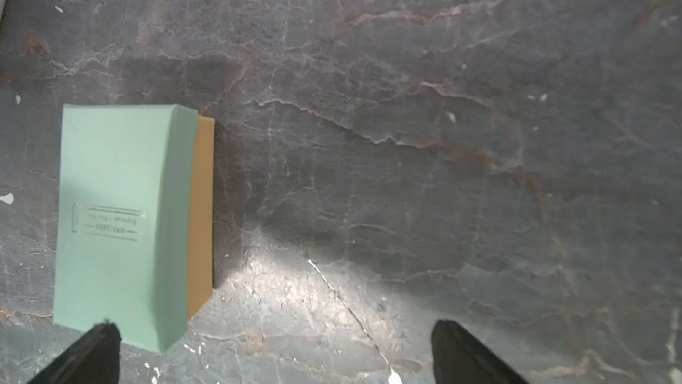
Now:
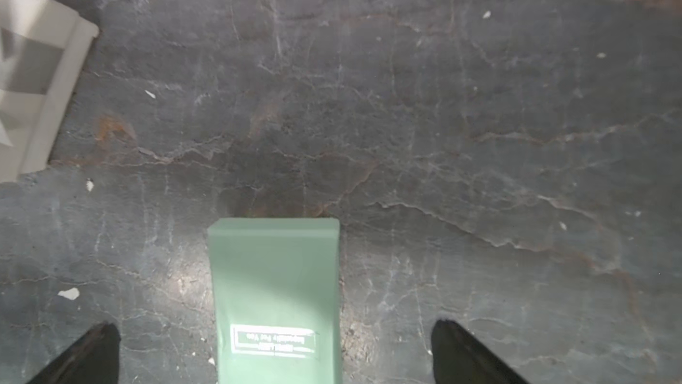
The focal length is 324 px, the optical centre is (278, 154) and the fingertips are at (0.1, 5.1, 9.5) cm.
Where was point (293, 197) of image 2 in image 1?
[177, 99]
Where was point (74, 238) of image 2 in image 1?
[9, 148]
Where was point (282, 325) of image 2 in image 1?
[117, 205]
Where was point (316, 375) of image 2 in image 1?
[143, 260]
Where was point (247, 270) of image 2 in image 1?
[92, 148]
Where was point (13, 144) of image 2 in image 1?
out of view
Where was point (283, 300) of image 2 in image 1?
[120, 178]
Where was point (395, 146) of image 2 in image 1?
[269, 38]
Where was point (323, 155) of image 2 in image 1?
[202, 54]
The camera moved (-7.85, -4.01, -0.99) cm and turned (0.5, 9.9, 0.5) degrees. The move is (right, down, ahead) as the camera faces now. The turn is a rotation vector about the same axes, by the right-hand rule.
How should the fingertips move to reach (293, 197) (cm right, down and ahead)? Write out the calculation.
Same point in image 1: (177, 99)
Lens distortion: small
Without the rotation = (177, 99) rotated by (-0.5, -9.9, -0.5) degrees = (111, 99)
Parallax in x = 111 - 293 = -182 px
Pixels from centre = 111 - 278 = -167 px
Depth = (focal length * move right - pixels from centre * move ahead) / parallax = (324 * (-7.85) - (-167) * (-0.99)) / (-182) = (-2543.4 - 165.33) / (-182) = -2708.73 / (-182) = 14.9 cm
Right of the camera: about 0.7 cm
Down from the camera: about 1.8 cm
From the fingertips = (right, down, depth) - fingertips = (0.7, 1.8, 14.9) - (0.1, 5.1, 9.5) = (0.6, -3.3, 5.4) cm
If I closed now, would that point be between the fingertips? no
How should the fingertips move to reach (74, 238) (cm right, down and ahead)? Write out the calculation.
Same point in image 1: (9, 148)
Lens distortion: small
Without the rotation = (9, 148) rotated by (-0.5, -9.9, -0.5) degrees = (-103, 153)
Parallax in x = -103 - 74 = -177 px
Pixels from centre = -103 - 278 = -381 px
Depth = (focal length * move right - pixels from centre * move ahead) / parallax = (324 * (-7.85) - (-381) * (-0.99)) / (-177) = (-2543.4 - 377.19) / (-177) = -2920.59 / (-177) = 16.5 cm
Right of the camera: about -10.4 cm
Down from the camera: about 4.0 cm
From the fingertips = (right, down, depth) - fingertips = (-10.4, 4.0, 16.5) - (0.1, 5.1, 9.5) = (-10.5, -1.1, 7.0) cm
If I closed now, would that point be between the fingertips? no
